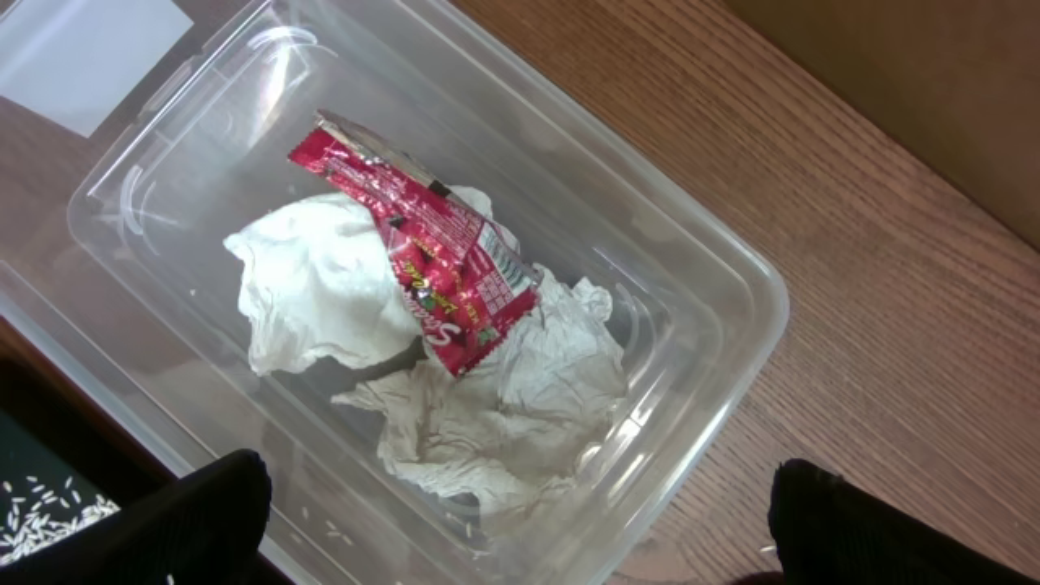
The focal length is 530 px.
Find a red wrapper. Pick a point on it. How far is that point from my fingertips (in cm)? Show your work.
Where the fingertips would meet: at (516, 481), depth: about 9.5 cm
Red wrapper: at (467, 281), depth: about 24.8 cm
Ahead = object depth - fingertip depth = 24.8 - 9.5 = 15.3 cm
Right of the fingertips: about -2.5 cm
Down from the fingertips: about -4.0 cm
Total distance = sqrt(ahead^2 + right^2 + down^2) = sqrt(15.3^2 + (-2.5)^2 + (-4.0)^2) = 16.0 cm
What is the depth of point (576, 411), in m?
0.26
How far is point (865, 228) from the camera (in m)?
0.29
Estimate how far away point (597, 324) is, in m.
0.27
